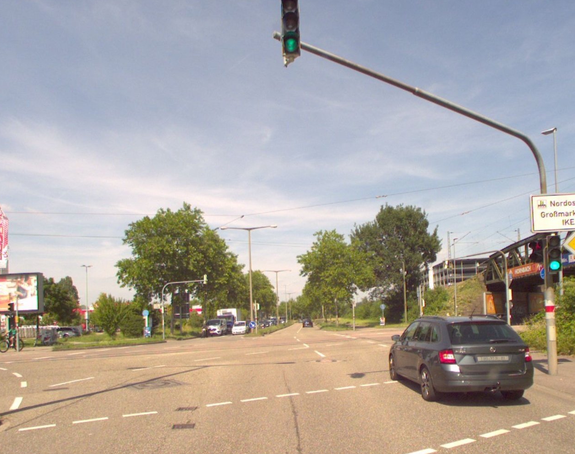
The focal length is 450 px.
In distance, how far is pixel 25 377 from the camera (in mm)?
12087

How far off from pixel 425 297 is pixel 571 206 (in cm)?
4966

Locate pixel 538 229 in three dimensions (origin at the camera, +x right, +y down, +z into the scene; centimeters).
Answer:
(562, 8, 1004)

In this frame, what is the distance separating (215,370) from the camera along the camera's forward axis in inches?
477

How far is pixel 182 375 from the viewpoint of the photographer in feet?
37.0

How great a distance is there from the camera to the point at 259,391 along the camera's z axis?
856 centimetres

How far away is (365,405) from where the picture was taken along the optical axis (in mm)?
6961

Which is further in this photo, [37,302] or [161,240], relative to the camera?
[161,240]

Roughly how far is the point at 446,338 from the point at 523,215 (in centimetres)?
694

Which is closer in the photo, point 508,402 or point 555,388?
point 508,402

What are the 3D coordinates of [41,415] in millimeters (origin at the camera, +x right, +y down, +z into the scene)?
(-3952, 2967, 6801)

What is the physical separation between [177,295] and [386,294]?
1119 inches

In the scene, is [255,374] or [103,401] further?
[255,374]

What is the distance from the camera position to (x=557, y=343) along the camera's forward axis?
45.9ft

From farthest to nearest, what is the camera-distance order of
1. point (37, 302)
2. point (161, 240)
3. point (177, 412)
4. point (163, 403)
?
point (161, 240), point (37, 302), point (163, 403), point (177, 412)

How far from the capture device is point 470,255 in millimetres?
37478

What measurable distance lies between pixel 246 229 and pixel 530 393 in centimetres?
3708

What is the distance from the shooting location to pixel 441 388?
662cm

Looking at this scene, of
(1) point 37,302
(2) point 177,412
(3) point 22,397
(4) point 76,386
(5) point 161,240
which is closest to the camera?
(2) point 177,412

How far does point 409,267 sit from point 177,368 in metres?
51.9

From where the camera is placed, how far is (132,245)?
45.5 meters

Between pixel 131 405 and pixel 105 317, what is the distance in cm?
4698

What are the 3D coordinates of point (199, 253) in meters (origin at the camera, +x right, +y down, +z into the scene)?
(-8.98, 2.78, 45.68)
